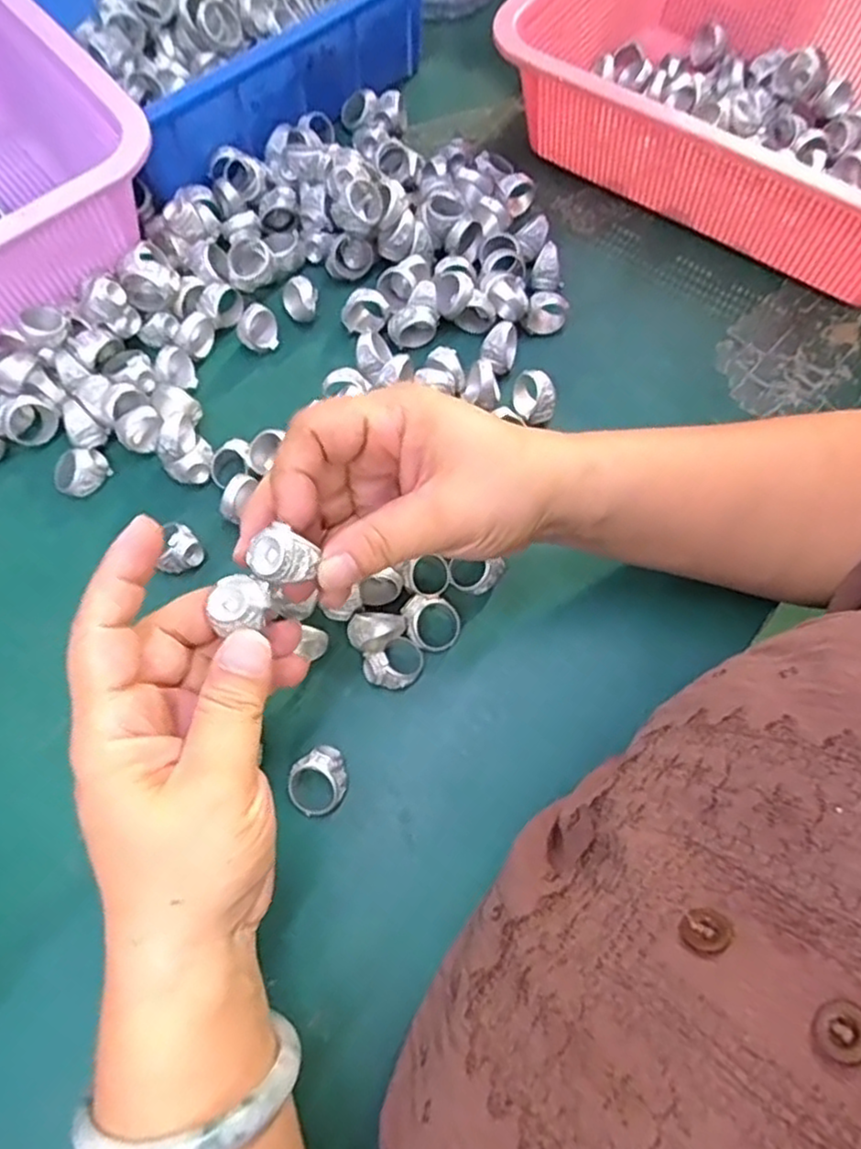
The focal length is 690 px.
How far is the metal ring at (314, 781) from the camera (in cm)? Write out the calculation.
Opposite edges: (319, 745), (319, 818)
True size ≈ 3.2 cm
Apparent size = 818 - 745 = 73 px
Distance = focal length · true size / apparent size = 690 · 3.2 / 73 = 30.2 cm
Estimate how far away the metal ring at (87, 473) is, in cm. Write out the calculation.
Opposite edges: (53, 473), (112, 473)
True size ≈ 3.2 cm
Apparent size = 112 - 53 = 59 px
Distance = focal length · true size / apparent size = 690 · 3.2 / 59 = 37.4 cm
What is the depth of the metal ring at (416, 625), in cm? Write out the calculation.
Opposite edges: (403, 617), (460, 617)
True size ≈ 2.8 cm
Apparent size = 460 - 403 = 57 px
Distance = focal length · true size / apparent size = 690 · 2.8 / 57 = 33.9 cm
